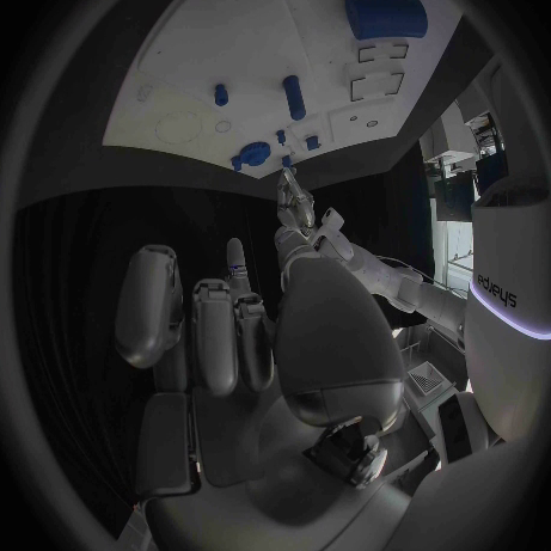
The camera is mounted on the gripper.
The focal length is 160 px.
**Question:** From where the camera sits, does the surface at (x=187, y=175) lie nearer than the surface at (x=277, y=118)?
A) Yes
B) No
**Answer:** B) No

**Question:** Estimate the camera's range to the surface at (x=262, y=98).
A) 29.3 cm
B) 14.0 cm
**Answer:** B) 14.0 cm

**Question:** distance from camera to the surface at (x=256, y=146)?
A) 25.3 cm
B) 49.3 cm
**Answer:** A) 25.3 cm

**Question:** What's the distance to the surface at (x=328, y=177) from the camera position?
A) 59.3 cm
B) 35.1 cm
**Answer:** A) 59.3 cm

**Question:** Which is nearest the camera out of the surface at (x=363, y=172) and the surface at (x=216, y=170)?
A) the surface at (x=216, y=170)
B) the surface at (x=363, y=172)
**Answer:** A) the surface at (x=216, y=170)

